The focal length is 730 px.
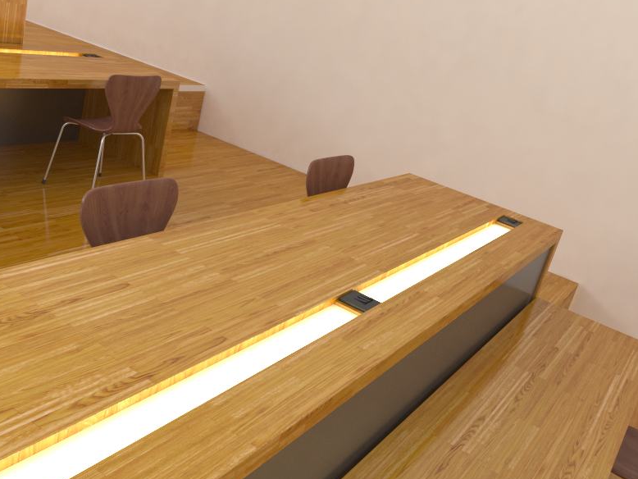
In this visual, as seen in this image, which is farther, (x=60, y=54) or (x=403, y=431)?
(x=60, y=54)

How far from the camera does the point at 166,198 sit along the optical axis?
2216 mm

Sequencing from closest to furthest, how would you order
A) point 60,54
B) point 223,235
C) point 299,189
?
1. point 223,235
2. point 60,54
3. point 299,189

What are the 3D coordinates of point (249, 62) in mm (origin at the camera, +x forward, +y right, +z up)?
(5559, -532, 1354)

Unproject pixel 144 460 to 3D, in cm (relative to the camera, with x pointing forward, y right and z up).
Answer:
(113, -27, -35)

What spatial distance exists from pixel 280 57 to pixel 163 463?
4.61 meters

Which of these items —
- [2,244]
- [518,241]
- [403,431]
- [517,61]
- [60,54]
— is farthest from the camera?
[517,61]

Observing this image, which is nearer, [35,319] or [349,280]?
[35,319]

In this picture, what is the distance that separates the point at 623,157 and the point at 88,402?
12.8 feet

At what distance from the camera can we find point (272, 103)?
5.51 metres

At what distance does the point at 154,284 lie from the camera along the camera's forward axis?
67.4 inches

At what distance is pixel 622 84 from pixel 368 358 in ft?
11.0

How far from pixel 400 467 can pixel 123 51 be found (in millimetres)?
5222

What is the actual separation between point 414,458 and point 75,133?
3.66 m

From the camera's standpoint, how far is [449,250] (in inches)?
103

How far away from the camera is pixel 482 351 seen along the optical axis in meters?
2.59

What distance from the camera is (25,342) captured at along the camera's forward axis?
4.42 feet

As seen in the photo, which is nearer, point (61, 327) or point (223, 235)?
point (61, 327)

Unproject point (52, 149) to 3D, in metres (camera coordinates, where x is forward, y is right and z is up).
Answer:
(4.48, -1.66, 0.56)

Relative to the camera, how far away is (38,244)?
3.17 metres

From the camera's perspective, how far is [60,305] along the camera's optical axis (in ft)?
4.94

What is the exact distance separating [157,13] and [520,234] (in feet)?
13.4

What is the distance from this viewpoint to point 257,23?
5463mm
